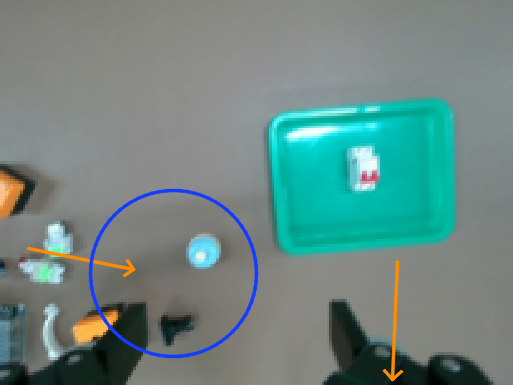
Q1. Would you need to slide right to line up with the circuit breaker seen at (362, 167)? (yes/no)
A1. Yes.

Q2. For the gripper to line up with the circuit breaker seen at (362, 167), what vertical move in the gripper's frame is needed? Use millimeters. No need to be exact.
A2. 62 up

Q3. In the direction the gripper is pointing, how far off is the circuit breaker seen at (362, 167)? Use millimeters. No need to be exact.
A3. 370

